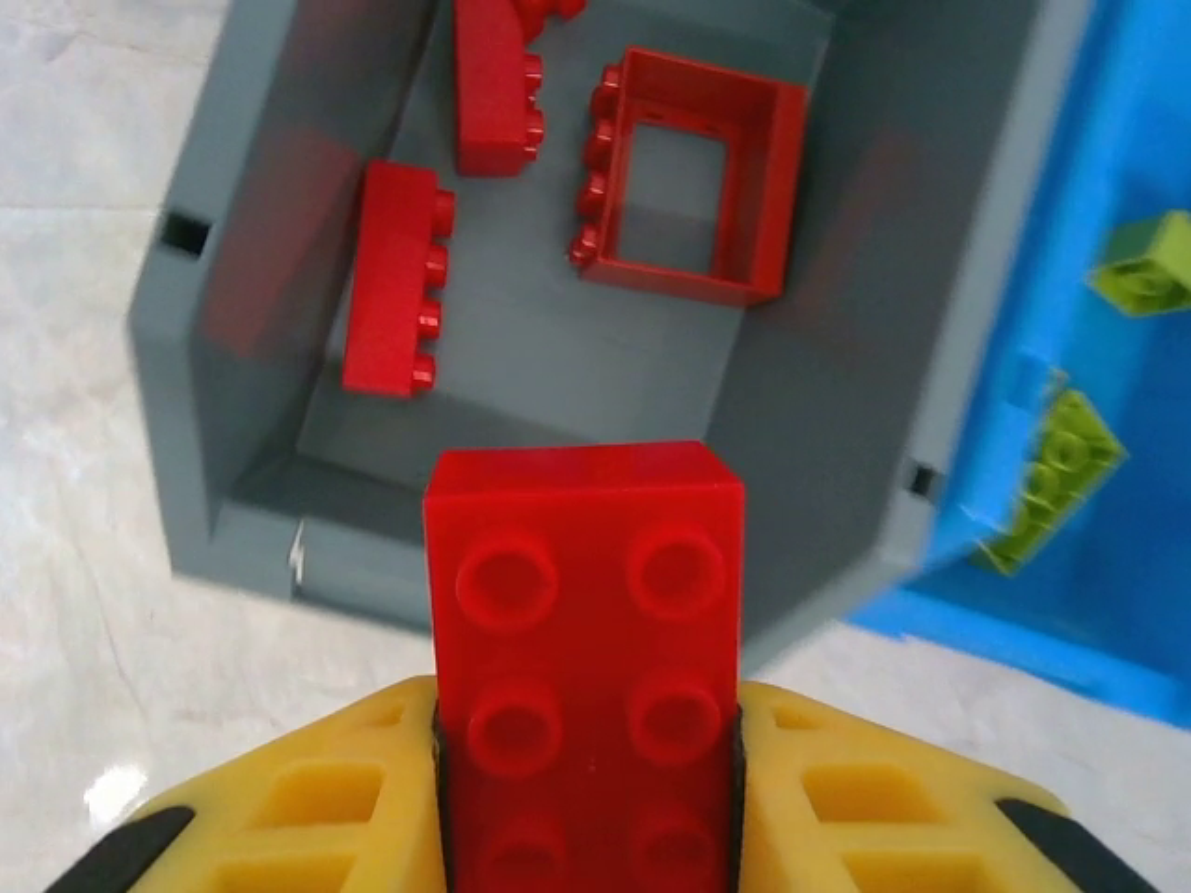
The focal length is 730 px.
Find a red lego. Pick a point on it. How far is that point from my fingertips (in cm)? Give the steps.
Where the fingertips would meet: at (591, 725), depth ≈ 9.3 cm
Red lego: at (585, 562), depth ≈ 7.0 cm
Forward = object depth − fingertip depth = 7.0 − 9.3 = -2.3 cm
Right of the fingertips ≈ -0.1 cm
Down from the fingertips ≈ -2.4 cm
Total distance = √(forward² + right² + down²) = √((-2.3)² + (-0.1)² + (-2.4)²) = 3.3 cm
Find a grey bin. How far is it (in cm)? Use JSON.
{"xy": [832, 391], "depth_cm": 18.3}
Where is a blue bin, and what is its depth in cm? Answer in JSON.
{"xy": [1093, 618], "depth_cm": 26.8}
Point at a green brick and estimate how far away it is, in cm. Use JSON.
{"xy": [1143, 274], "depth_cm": 26.0}
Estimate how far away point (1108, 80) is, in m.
0.154
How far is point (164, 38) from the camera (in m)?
0.222
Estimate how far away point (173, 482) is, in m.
0.153
